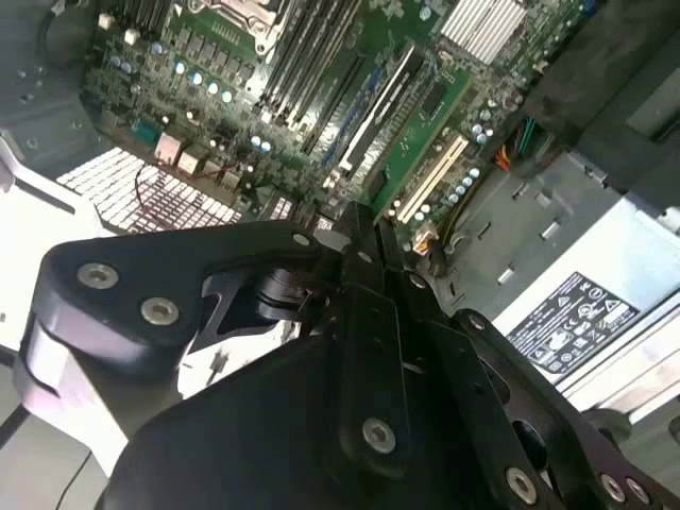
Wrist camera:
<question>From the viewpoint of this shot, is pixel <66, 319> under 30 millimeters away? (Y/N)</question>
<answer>N</answer>
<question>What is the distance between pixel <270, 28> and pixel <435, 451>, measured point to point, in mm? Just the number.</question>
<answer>318</answer>
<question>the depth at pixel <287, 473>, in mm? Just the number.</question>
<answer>61</answer>
